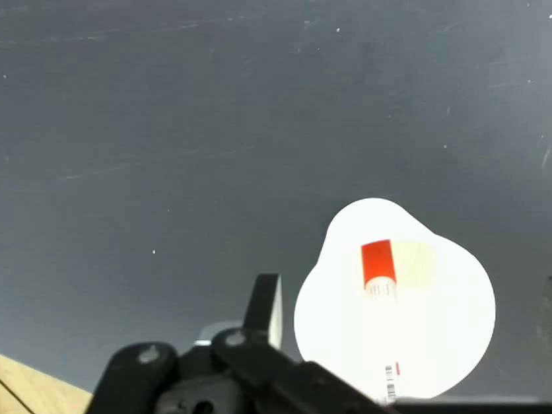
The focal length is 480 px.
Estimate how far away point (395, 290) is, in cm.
26.2
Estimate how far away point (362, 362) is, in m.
0.237
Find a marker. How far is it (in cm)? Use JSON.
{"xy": [379, 260], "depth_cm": 27.1}
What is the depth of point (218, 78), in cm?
28.6
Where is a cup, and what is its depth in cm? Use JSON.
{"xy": [446, 324], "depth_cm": 24.9}
